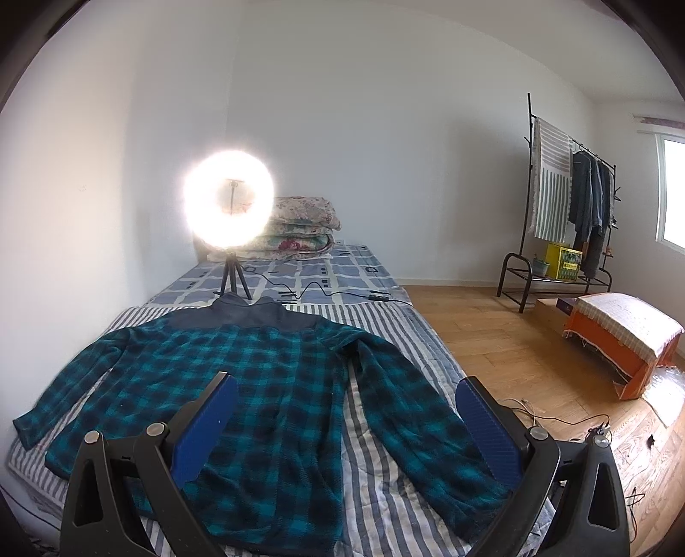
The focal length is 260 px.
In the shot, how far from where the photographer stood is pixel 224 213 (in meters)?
0.775

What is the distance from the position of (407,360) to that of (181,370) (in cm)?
51.2

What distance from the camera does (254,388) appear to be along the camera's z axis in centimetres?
46.8

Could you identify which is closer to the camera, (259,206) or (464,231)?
(259,206)

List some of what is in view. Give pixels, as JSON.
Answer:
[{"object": "window", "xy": [673, 193]}]

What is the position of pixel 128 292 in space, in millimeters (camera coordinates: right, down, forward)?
(-770, -22, 729)

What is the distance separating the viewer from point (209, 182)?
2.367ft

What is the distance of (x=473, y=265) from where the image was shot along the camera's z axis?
200.2 centimetres

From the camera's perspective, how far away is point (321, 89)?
1423mm

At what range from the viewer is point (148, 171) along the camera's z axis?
0.747 metres

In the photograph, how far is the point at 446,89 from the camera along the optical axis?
1.440 metres

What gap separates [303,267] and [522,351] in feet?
4.049

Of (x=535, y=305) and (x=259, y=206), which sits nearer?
(x=259, y=206)

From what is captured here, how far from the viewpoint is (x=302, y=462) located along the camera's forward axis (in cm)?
32.7

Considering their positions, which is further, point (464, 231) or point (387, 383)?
point (464, 231)

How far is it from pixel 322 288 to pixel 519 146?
2.126 meters

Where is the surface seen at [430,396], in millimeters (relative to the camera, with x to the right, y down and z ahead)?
(166, 182, 450)

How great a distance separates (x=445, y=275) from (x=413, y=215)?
1.843 feet
